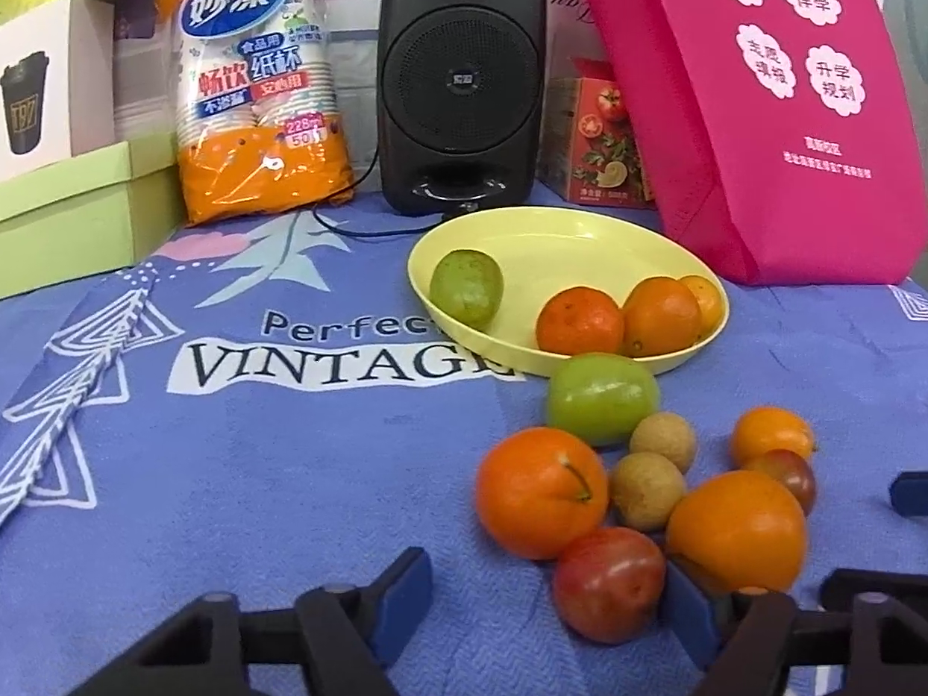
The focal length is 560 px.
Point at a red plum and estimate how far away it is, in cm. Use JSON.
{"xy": [608, 582], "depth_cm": 13.7}
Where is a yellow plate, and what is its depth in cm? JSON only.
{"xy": [569, 251], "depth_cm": 36.6}
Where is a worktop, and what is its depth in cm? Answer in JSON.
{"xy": [226, 474], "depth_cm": 18.0}
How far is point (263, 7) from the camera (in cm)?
30.4
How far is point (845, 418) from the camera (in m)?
0.256
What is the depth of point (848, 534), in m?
0.188
